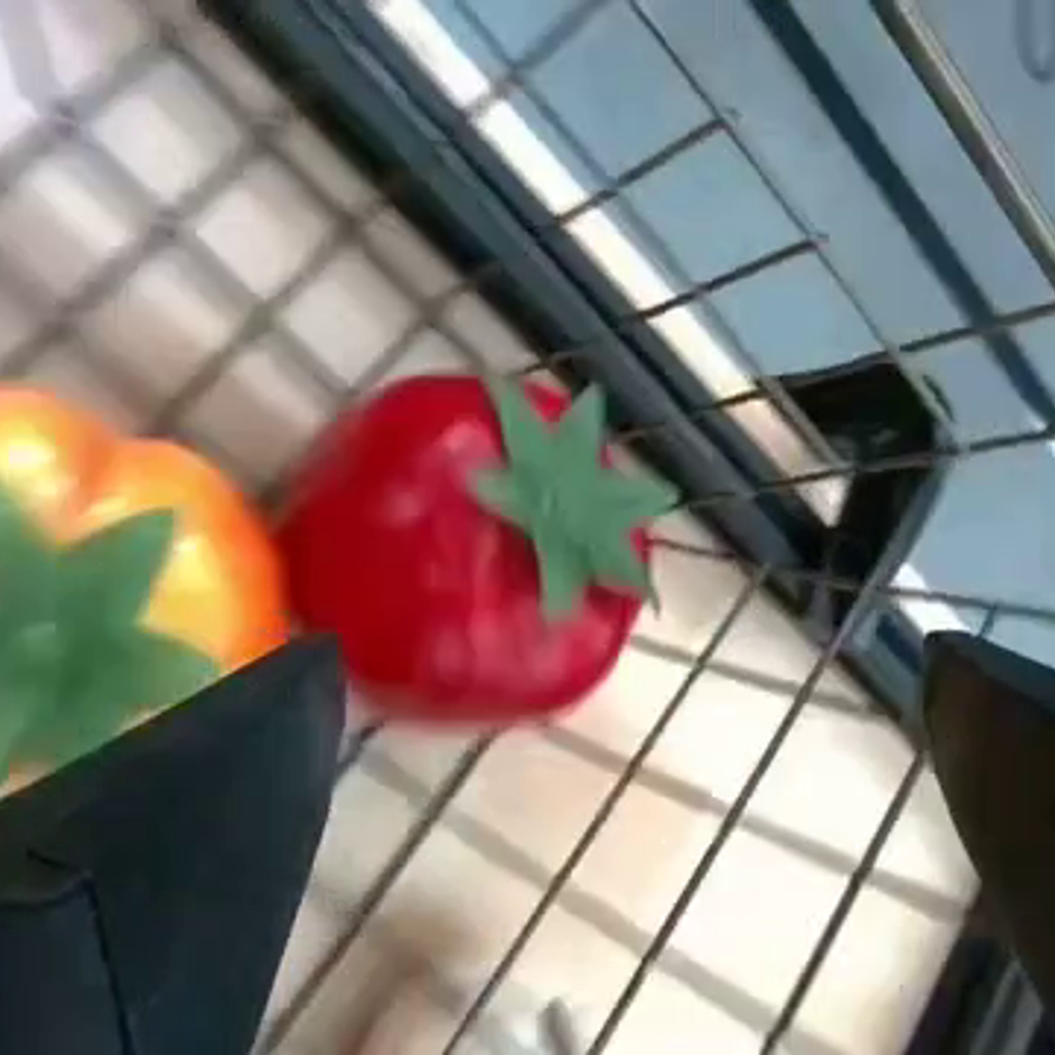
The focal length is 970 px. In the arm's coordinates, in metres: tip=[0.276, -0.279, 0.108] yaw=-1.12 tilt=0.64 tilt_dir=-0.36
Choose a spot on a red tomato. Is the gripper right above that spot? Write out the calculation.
Red tomato: pixel (470, 558)
Going straight down, the gripper lands at: (458, 653)
Error right in the picture ≈ 0.002 m
Error up in the picture ≈ 0.016 m
Picture right, in the arm's axes = (cos(yaw), sin(yaw)) = (cos(-1.12), sin(-1.12)) = (0.436, -0.900)
Picture up, in the arm's axes = (-sin(yaw), cos(yaw)) = (0.900, 0.436)
Move = error right · picture right + error up · picture up = 0.002 · (0.436, -0.900) + 0.016 · (0.900, 0.436) = (0.015, 0.005) m
Target = tip + move = (0.276, -0.279) + (0.015, 0.005) = (0.291, -0.274) m
Distance to move = √(0.015² + 0.005²) = 0.016 m
Lined up (within 0.02 m)? 0.016 < 0.02, so yes
